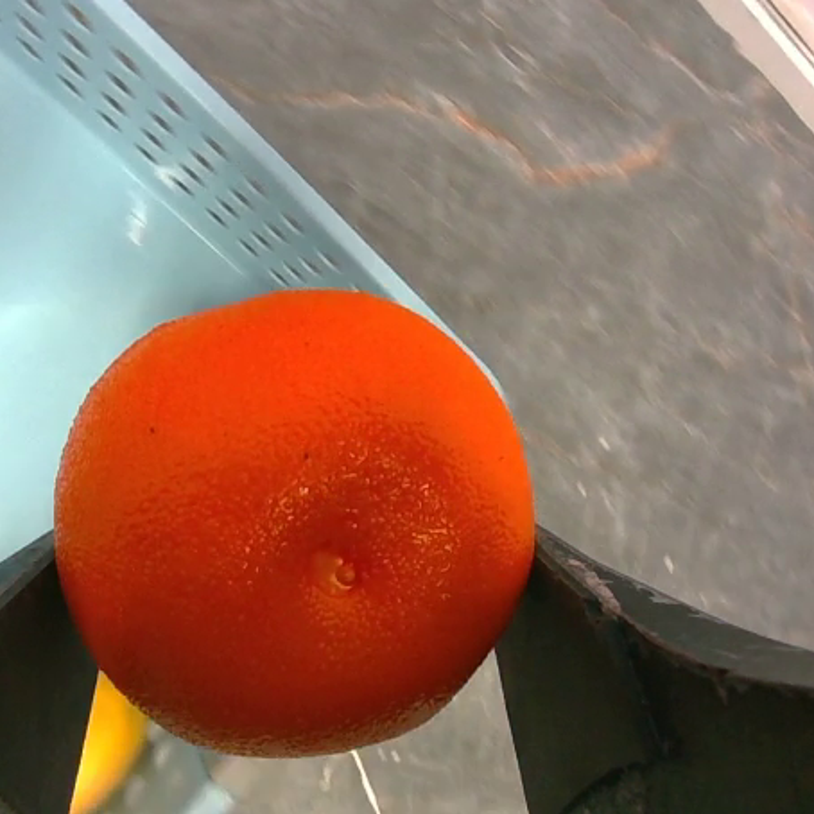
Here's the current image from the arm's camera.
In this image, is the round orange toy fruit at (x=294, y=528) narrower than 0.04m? no
